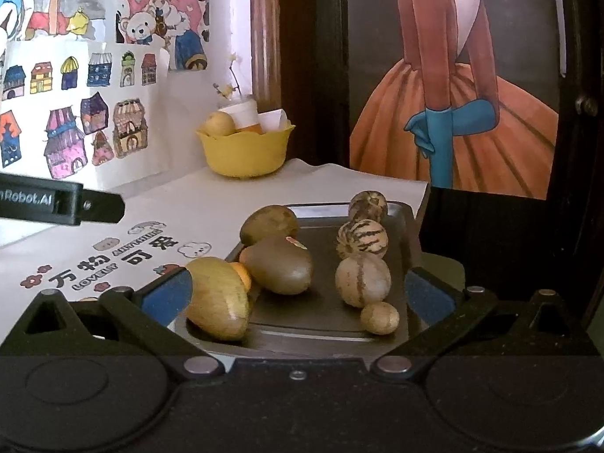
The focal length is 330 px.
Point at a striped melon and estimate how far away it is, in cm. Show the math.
Pixel: (364, 236)
Edges: (337, 239), (387, 237)
Apparent size = √((387 - 337)² + (239 - 237)²) = 50 px
Physical size ≈ 5.1 cm
Distance = focal length × physical size / apparent size = 330 × 5.1 / 50 = 33.7 cm
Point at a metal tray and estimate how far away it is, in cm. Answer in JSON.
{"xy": [312, 323], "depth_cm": 25.8}
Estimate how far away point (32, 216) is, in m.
0.112
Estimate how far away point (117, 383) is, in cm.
4.5
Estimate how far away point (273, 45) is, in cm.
71.8
